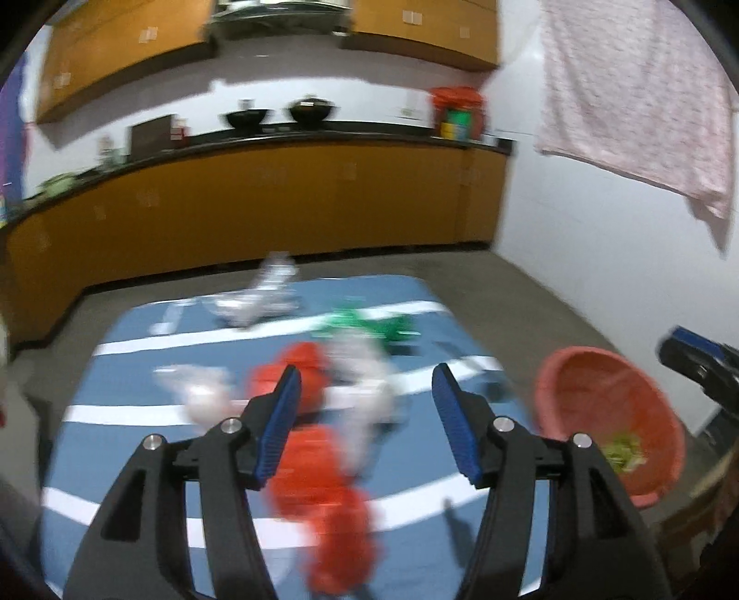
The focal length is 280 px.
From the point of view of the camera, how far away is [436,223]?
1730 mm

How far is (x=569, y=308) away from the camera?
1348 millimetres

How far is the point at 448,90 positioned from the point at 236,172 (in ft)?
5.23

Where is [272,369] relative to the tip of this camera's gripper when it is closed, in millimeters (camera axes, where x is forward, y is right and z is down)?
(98, -82, 24)

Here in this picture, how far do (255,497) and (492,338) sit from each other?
1.14 m

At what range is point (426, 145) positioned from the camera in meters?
1.43

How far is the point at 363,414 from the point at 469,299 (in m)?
1.29

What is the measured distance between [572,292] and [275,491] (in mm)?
1712

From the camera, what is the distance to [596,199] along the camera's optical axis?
103.9cm

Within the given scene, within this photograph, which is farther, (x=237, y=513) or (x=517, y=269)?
(x=517, y=269)

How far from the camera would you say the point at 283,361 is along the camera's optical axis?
0.24 m

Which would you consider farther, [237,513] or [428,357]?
[428,357]

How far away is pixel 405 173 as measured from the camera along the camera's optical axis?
4.913ft

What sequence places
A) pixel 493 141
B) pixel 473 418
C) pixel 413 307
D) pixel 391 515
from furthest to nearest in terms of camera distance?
pixel 493 141, pixel 413 307, pixel 391 515, pixel 473 418

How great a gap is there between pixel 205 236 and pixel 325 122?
3.572 ft

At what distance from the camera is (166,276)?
1471 millimetres

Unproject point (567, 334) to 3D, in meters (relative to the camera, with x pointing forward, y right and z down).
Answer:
(1.151, 0.988, 0.161)

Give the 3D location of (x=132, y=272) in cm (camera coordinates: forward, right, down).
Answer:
(130.0, -145.6, -18.2)

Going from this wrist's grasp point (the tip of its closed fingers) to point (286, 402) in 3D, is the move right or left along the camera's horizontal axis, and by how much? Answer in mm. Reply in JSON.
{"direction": "left", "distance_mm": 27}

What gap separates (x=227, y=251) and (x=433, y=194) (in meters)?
1.26

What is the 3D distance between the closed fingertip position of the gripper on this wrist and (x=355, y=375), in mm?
135

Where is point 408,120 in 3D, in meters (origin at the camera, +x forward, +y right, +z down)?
(1.792, 0.296, -1.351)

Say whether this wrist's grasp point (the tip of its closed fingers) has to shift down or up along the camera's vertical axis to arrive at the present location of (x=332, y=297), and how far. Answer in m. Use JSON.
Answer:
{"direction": "up", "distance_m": 0.041}

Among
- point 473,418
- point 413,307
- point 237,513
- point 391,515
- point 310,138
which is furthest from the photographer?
point 310,138

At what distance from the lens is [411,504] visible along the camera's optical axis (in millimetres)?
179

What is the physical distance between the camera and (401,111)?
1.74 metres

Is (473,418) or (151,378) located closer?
(473,418)
